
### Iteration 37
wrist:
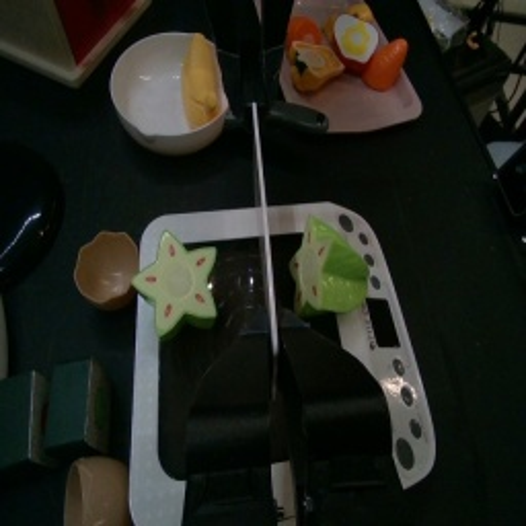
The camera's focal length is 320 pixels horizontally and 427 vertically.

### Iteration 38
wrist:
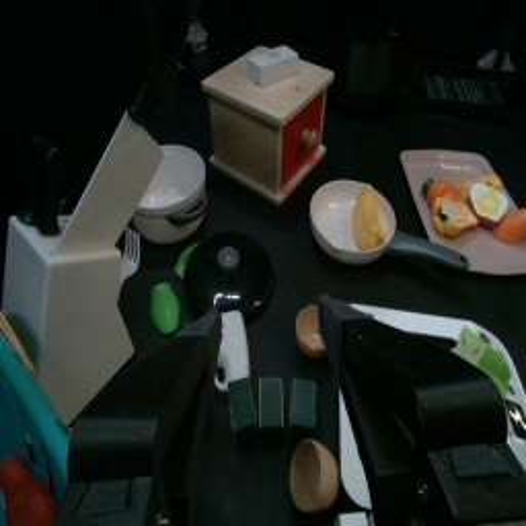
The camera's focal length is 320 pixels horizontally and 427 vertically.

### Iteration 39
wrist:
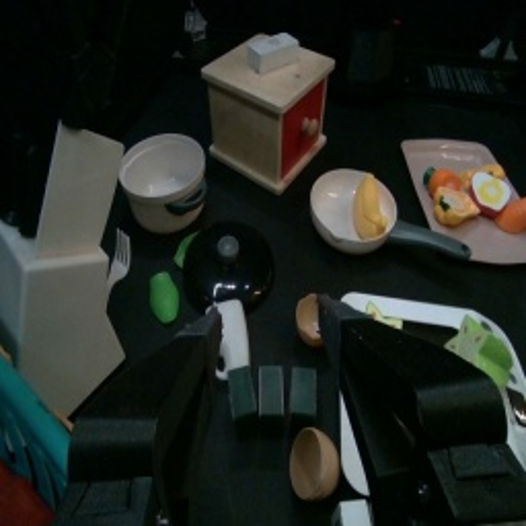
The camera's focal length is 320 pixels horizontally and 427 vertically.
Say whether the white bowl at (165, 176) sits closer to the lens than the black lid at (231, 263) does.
No
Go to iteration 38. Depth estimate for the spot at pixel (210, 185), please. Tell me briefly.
Its depth is about 498 mm.
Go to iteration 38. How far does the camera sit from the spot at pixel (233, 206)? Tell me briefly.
Roughly 472 mm from the viewpoint.
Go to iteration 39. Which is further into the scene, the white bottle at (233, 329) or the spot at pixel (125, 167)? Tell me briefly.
The spot at pixel (125, 167) is more distant.
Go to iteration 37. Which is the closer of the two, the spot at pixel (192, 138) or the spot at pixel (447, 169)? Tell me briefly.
Pretty sure it's the spot at pixel (192, 138).
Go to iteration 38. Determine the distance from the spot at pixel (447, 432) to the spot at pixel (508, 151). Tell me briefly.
I get 658 mm.
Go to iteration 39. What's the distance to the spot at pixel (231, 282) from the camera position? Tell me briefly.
Maybe 355 mm.
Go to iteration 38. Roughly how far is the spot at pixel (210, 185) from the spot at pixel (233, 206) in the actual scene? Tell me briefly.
Estimated: 53 mm.
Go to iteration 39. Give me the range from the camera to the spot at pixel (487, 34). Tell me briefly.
It's roughly 741 mm from the lens.
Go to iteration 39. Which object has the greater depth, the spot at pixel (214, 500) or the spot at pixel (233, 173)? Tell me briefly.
The spot at pixel (233, 173) is farther.
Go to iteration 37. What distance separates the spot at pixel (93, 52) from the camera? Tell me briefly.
That's 322 mm.
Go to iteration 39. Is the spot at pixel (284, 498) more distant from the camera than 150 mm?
Yes
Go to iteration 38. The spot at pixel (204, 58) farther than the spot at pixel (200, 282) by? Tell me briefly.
395 mm more distance.
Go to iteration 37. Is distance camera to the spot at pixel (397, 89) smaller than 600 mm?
Yes
